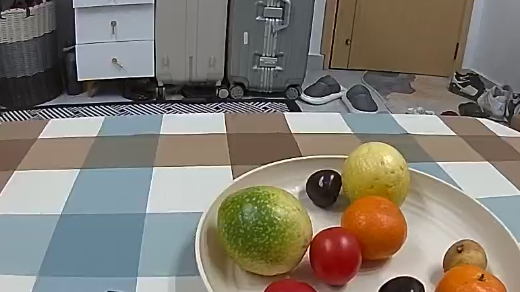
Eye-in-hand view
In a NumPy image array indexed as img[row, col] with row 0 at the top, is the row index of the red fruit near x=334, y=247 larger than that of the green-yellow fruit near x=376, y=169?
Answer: yes
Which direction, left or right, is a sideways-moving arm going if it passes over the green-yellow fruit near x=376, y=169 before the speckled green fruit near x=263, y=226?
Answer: left
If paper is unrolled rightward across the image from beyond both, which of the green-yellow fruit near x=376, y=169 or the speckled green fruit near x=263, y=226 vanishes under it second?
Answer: the green-yellow fruit
